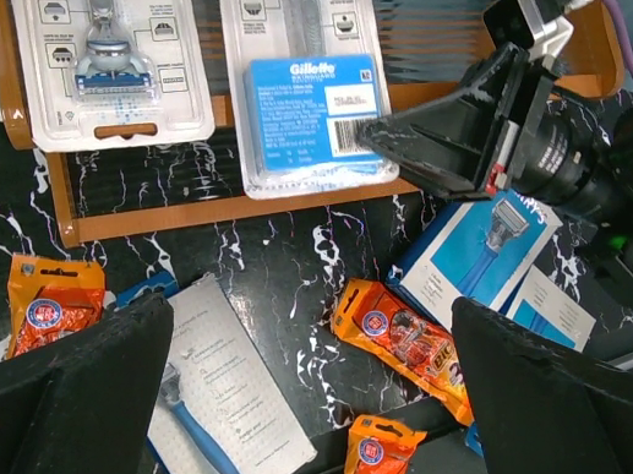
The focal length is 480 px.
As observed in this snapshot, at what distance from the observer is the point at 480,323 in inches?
4.95

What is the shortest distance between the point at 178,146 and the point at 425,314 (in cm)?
29.5

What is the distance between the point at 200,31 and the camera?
12.41 inches

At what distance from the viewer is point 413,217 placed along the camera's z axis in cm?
53.5

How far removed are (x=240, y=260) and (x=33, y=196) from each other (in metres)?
0.19

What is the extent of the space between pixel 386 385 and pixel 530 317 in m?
0.18

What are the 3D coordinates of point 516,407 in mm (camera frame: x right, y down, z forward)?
(44, 38, 103)

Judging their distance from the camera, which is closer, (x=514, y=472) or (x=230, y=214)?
(x=514, y=472)

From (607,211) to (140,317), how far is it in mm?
332

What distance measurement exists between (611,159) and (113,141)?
1.034 ft

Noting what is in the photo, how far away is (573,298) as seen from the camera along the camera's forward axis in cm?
59.4

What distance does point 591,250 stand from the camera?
0.35m

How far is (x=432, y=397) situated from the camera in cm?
51.2

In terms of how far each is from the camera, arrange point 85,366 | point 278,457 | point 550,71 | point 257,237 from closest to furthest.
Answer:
point 85,366 < point 550,71 < point 278,457 < point 257,237

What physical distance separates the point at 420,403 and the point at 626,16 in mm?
433

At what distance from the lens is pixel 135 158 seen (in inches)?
17.52

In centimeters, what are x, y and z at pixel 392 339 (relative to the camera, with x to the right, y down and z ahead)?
(7.6, 10.3, 47.5)

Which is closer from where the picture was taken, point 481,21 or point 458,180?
point 458,180

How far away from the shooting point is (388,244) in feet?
1.71

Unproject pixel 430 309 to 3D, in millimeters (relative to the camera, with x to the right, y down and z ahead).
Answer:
(115, 73, 481)

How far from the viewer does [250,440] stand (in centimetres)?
40.5

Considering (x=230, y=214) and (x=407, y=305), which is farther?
(x=407, y=305)

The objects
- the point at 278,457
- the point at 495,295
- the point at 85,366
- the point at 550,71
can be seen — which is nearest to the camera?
the point at 85,366
